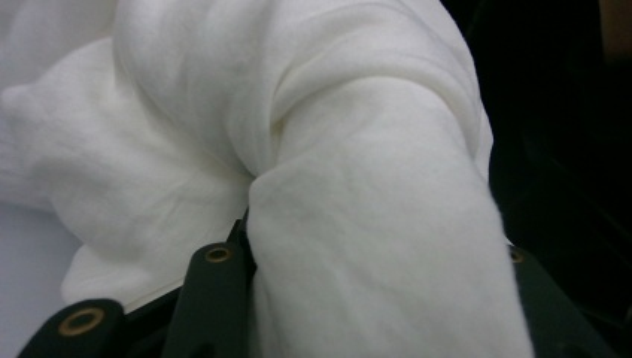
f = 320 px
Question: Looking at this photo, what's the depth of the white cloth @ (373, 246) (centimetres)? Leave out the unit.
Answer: 6.9

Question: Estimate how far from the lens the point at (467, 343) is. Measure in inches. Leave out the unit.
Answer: 2.3

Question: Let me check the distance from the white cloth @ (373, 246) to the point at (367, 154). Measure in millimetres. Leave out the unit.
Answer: 21

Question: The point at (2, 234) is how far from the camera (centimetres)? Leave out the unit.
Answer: 13.8

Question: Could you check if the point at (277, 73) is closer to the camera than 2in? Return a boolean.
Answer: false

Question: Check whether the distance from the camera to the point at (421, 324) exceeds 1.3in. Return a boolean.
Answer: true

